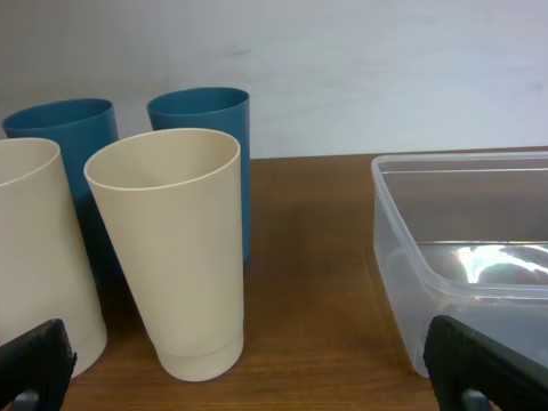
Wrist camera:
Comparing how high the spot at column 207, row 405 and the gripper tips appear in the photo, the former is lower.
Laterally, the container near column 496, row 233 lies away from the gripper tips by 25.2 centimetres right.
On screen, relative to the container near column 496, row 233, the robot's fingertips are lower.
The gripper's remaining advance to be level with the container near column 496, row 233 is 25.9 centimetres.
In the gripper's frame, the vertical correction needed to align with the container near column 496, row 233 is 12.0 centimetres down.
